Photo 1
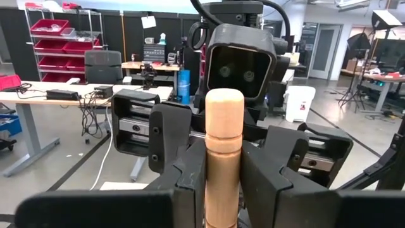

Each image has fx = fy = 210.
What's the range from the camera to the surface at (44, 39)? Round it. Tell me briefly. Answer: 4.0 meters, roughly.
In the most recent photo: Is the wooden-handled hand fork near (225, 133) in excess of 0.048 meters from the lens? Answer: yes
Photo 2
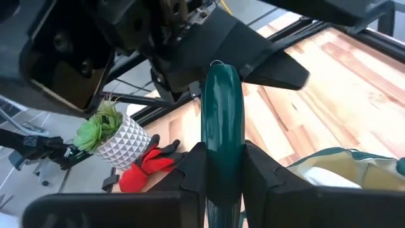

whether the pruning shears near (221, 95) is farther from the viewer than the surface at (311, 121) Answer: no
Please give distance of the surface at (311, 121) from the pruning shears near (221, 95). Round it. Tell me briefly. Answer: 0.4 meters
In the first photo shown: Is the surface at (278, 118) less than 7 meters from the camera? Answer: yes
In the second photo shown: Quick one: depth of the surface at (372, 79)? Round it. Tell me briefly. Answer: The surface at (372, 79) sits about 0.4 meters away.
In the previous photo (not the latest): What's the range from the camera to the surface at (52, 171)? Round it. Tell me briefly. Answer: 2.1 meters.
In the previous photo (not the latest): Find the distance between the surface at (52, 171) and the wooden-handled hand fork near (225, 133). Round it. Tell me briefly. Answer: The distance is about 2.6 meters.
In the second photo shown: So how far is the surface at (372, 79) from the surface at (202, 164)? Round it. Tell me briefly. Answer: Estimated: 0.5 meters.
